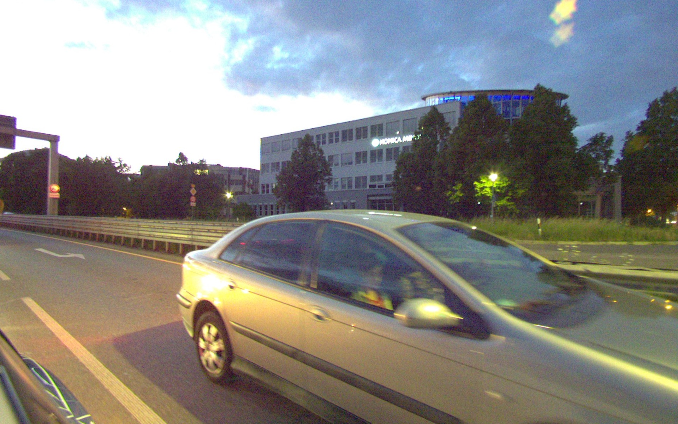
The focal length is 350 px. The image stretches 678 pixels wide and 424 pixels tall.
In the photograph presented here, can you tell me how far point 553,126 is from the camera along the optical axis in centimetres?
2753

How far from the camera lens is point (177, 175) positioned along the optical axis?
213 feet

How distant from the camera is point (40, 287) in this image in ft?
23.2

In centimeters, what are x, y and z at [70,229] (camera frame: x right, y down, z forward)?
(-1418, 95, 1899)

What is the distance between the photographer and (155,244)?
13415 mm

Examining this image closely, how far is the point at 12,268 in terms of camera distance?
30.9 feet

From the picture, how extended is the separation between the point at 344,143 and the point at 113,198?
35488 mm

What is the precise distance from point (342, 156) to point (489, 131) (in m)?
28.5

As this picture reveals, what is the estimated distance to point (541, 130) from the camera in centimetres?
2802

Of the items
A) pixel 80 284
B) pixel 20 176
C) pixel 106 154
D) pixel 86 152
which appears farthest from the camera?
pixel 106 154

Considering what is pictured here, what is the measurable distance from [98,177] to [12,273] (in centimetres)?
4961

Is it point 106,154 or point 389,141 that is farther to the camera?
point 106,154

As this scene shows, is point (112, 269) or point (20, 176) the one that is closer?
point (112, 269)

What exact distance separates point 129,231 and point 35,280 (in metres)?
6.59

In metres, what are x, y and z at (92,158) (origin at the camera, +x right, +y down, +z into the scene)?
(-38.27, -8.12, 55.86)

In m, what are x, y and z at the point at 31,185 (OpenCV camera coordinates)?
(-50.31, -4.11, 58.74)

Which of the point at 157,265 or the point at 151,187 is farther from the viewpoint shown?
the point at 151,187

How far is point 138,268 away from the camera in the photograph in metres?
9.49

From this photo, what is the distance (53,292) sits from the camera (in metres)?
6.60

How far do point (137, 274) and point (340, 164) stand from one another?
47.9 metres

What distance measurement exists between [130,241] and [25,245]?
16.2 ft

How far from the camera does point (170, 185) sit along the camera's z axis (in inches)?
2441

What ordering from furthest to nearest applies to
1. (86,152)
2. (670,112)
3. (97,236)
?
(86,152) → (670,112) → (97,236)
